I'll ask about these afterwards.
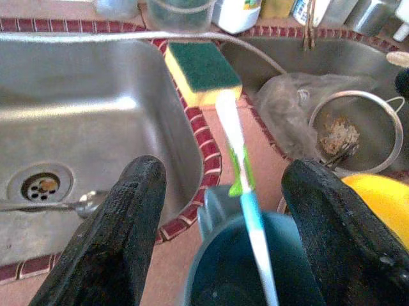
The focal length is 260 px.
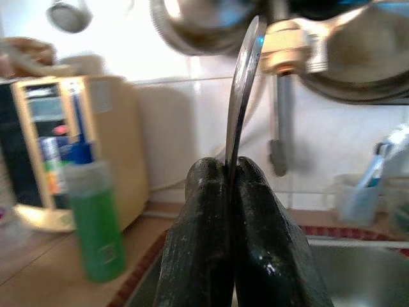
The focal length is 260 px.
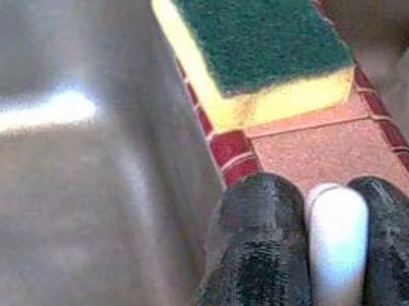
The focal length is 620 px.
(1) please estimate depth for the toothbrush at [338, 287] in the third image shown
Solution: 75 mm or so.
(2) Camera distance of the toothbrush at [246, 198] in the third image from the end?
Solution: It's roughly 119 mm from the lens.
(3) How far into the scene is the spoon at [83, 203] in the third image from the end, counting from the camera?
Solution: Around 355 mm.
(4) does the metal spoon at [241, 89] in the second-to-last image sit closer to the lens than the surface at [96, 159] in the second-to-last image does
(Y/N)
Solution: Y.
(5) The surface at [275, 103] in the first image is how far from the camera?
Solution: That's 480 mm.
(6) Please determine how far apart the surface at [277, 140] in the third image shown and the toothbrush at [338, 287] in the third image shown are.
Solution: I'd say 198 mm.
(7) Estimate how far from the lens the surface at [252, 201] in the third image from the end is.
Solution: The surface at [252, 201] in the third image from the end sits about 120 mm away.
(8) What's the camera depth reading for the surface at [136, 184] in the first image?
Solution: Depth: 79 mm.
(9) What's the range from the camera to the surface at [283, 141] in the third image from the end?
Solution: It's 487 mm away.
